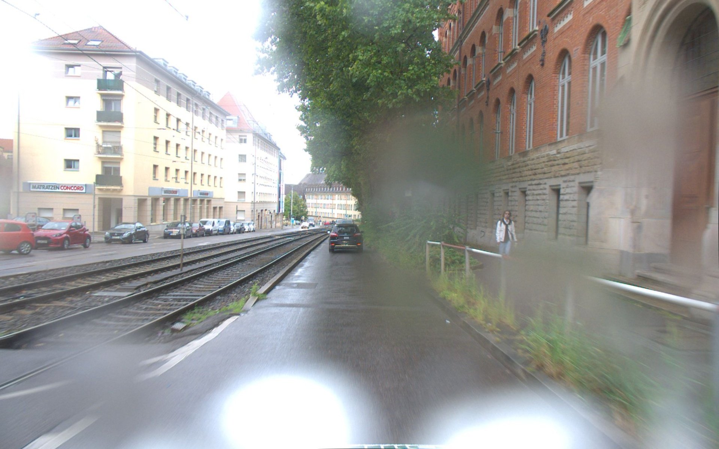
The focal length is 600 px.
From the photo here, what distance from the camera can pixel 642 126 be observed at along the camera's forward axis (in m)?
12.1

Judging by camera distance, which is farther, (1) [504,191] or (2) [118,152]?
(2) [118,152]

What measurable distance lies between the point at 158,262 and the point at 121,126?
3668 cm

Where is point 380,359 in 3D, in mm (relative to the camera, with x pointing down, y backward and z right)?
(1562, -7133, 181)

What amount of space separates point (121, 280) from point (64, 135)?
4516 centimetres

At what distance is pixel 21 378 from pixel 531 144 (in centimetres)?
2149

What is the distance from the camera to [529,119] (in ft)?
81.5

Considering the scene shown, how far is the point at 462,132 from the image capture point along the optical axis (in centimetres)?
3969

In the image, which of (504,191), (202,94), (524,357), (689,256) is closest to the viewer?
(524,357)

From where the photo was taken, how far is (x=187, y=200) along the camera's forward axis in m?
74.4

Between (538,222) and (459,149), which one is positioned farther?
(459,149)

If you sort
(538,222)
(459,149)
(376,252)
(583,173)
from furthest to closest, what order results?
(459,149), (376,252), (538,222), (583,173)

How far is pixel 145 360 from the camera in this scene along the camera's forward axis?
6615 millimetres

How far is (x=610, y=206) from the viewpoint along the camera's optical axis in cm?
1237

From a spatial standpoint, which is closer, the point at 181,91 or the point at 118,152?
the point at 118,152

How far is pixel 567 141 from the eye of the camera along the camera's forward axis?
63.0 feet

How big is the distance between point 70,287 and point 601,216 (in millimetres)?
12795

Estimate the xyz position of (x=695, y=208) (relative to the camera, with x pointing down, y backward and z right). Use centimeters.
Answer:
(-21, -1117, 610)

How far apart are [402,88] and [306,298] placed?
10886 mm

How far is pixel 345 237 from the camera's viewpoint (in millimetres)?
30959

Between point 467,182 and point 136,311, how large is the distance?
89.1 feet

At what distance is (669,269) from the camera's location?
11443mm

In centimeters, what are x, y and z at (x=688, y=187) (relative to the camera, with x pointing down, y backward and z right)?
(-60, -1140, 609)
